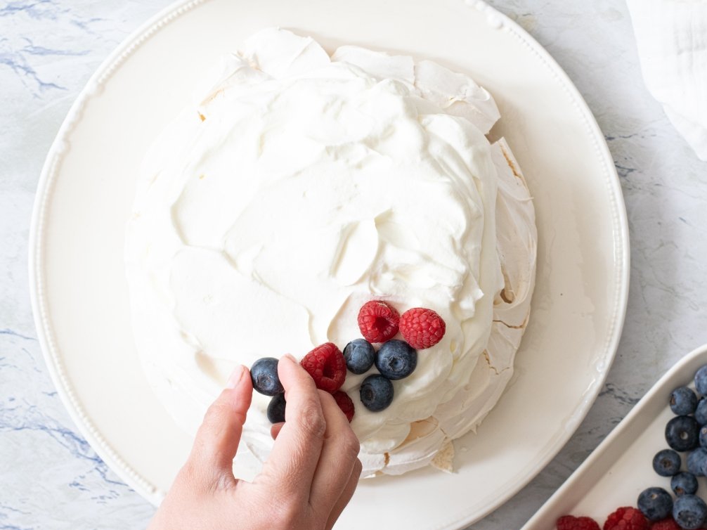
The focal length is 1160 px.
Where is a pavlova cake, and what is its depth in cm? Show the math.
Position in the image: (332, 237)
Edges: (152, 147), (520, 336)
Size in the image = √((520 − 152)² + (336 − 147)²) = 414 px
Actual size ≈ 20.2 cm
Distance = focal length × actual size / size in the image = 1160 × 20.2 / 414 = 56.6 cm
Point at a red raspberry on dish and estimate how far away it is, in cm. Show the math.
Position in the image: (325, 367)
Edges: (317, 347), (336, 391)
Size in the image = √((336 − 317)² + (391 − 347)²) = 48 px
Actual size ≈ 2.2 cm
Distance = focal length × actual size / size in the image = 1160 × 2.2 / 48 = 53.2 cm
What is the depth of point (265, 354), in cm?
56.0
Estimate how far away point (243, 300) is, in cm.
56.0
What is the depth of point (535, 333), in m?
0.670
